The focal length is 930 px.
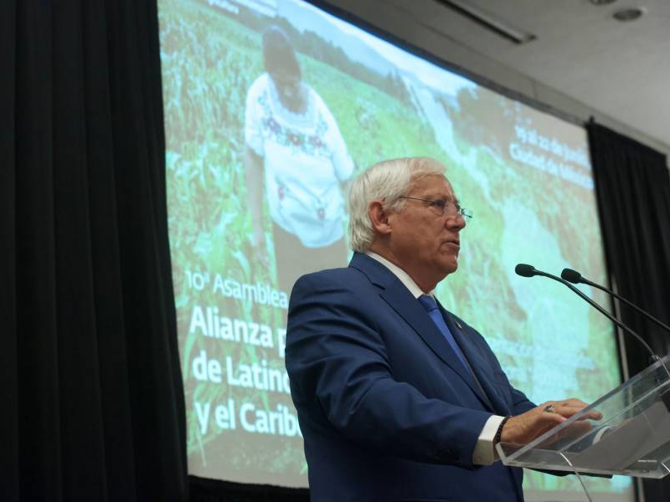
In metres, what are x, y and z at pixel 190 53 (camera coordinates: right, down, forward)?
(-0.59, -0.81, 3.81)

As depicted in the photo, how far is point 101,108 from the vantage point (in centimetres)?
338

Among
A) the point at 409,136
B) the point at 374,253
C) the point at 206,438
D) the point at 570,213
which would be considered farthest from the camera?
the point at 570,213

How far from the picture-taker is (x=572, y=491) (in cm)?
499

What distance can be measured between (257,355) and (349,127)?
51.6 inches

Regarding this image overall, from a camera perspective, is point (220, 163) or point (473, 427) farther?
point (220, 163)

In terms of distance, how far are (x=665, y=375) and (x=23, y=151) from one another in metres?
2.28

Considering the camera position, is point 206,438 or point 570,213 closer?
point 206,438

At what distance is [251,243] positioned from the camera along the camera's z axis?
3.73 metres

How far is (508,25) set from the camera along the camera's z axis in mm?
5801

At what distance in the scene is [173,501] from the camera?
3.15 m

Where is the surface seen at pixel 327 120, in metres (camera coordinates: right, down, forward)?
(-0.04, -0.60, 4.26)

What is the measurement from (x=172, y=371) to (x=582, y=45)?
4.02m

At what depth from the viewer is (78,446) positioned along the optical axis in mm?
2903

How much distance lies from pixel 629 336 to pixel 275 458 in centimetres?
329

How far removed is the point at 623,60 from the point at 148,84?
13.0 feet

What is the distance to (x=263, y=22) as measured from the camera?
4.16 meters

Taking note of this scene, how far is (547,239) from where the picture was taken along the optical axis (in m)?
5.60

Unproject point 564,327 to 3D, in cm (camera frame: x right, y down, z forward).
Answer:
(133, 44, 543)

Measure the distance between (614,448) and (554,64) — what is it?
522 cm

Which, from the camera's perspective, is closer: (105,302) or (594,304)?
(594,304)

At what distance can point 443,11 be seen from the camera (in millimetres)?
5522

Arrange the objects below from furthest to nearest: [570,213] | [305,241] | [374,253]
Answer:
[570,213] > [305,241] > [374,253]
